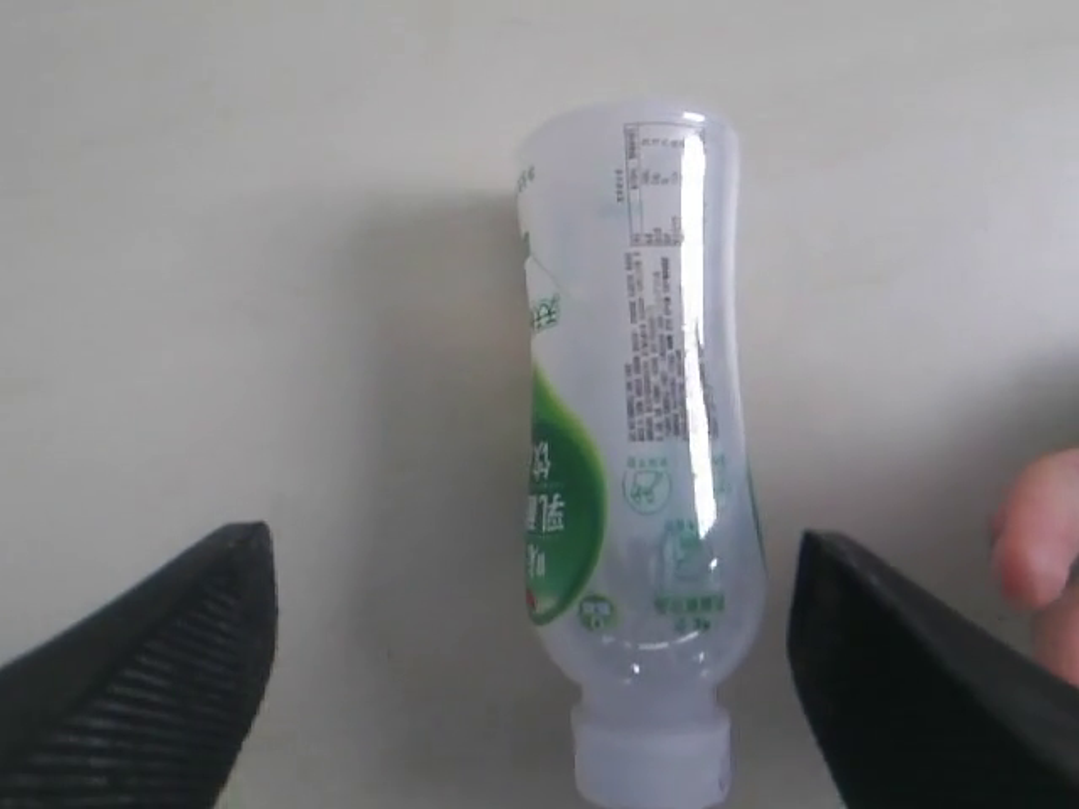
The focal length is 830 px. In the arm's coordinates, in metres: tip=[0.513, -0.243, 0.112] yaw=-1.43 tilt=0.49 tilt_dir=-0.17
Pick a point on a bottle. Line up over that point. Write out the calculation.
Bottle: at (643, 531)
Where the gripper would land: (471, 518)
Gap right in the image ≈ 0.035 m
Gap up in the image ≈ 0.001 m
Image right, in the arm's axes = (cos(yaw), sin(yaw)) = (cos(-1.43), sin(-1.43)) = (0.140, -0.990)
Image up, in the arm's axes = (-sin(yaw), cos(yaw)) = (0.990, 0.140)
Move = gap right × image right + gap up × image up = 0.035 × (0.140, -0.990) + 0.001 × (0.990, 0.140) = (0.006, -0.035) m
Goal = tip + move = (0.513, -0.243) + (0.006, -0.035) = (0.519, -0.278) m
Distance to move = √(0.006² + (-0.035)²) = 0.036 m
Lined up already (within 0.02 m)? 0.036 ≥ 0.02, so no
